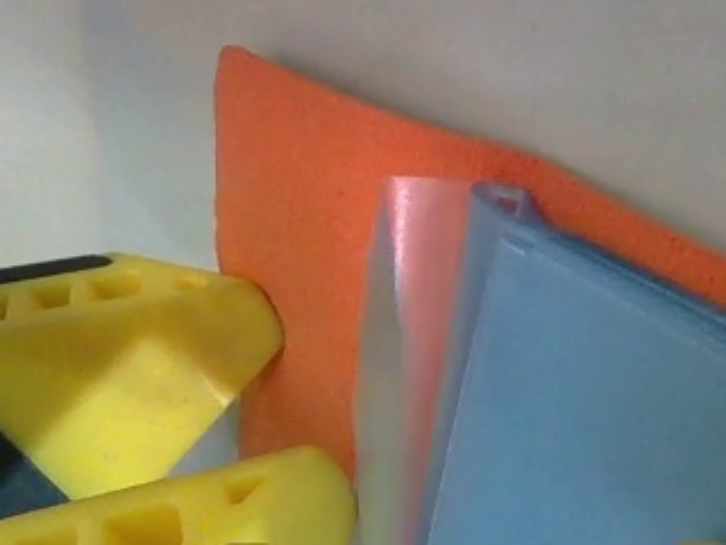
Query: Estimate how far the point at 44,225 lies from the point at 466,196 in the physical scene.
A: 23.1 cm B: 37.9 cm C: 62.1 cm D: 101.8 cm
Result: A
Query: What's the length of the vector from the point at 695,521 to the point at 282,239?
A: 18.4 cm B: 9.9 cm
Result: B
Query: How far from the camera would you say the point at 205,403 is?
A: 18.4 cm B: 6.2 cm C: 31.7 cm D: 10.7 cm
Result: A
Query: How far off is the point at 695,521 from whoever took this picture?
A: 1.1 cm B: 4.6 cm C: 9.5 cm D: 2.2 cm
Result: C
